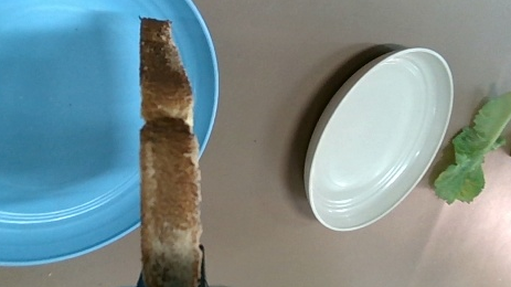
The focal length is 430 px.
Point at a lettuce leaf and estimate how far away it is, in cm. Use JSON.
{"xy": [461, 181], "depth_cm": 56.6}
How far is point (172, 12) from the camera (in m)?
0.257
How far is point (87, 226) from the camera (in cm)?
28.3
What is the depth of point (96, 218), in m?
0.286
